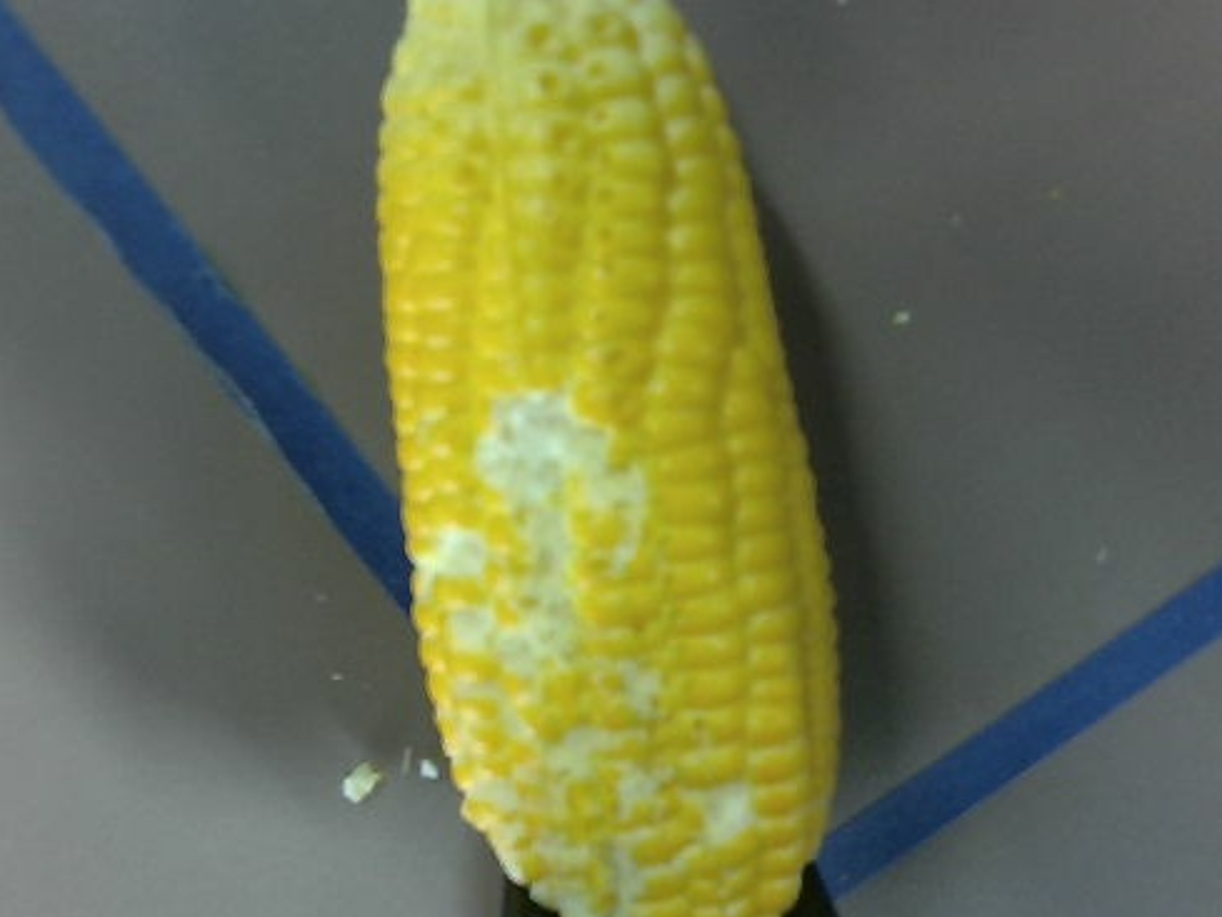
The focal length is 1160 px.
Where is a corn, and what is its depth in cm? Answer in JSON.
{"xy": [615, 543], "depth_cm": 11.4}
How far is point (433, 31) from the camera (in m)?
0.117
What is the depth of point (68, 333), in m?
0.157
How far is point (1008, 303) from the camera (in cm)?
16.2
